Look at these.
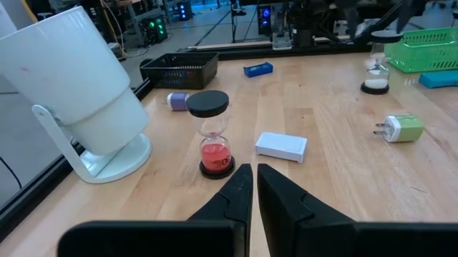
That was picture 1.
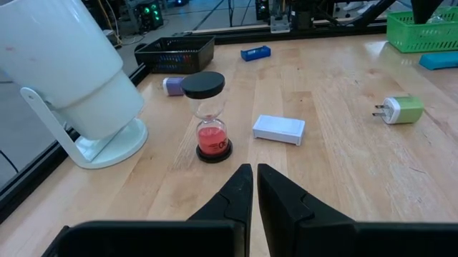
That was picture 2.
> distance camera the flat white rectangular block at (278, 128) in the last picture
~290 mm
